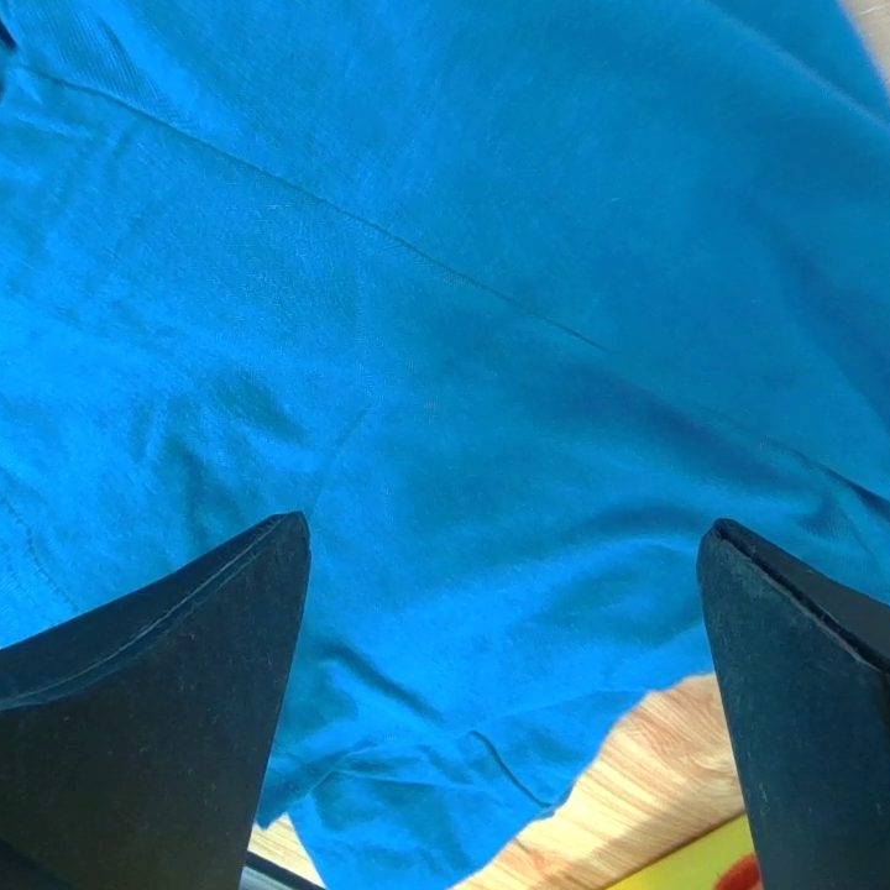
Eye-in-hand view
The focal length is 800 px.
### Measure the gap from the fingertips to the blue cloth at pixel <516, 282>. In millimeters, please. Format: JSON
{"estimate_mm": 57}

